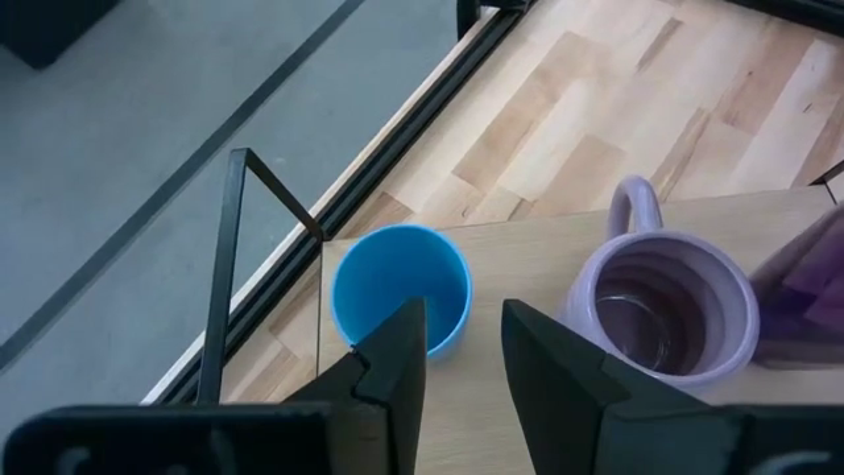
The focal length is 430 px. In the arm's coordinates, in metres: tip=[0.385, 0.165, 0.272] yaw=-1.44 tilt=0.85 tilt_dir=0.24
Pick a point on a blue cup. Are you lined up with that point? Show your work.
Blue cup: at (400, 285)
Going straight down, the gripper lands at: (477, 413)
Gap right in the image: about -0.050 m
Gap up in the image: about 0.083 m
Image right, in the arm's axes = (cos(yaw), sin(yaw)) = (cos(-1.44), sin(-1.44)) = (0.130, -0.991)
Image up, in the arm's axes = (-sin(yaw), cos(yaw)) = (0.991, 0.130)
Move = gap right * image right + gap up * image up = -0.050 * (0.130, -0.991) + 0.083 * (0.991, 0.130) = (0.076, 0.060) m
Target = tip + move = (0.385, 0.165) + (0.076, 0.060) = (0.461, 0.225) m
Length of the move = sqrt(0.076^2 + 0.060^2) = 0.097 m
Lined up (within 0.02 m)? 0.097 >= 0.02, so no
